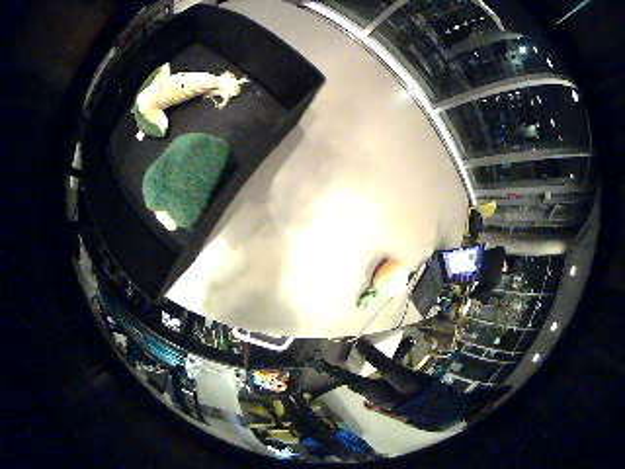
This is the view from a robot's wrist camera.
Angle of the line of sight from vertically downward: 24 degrees
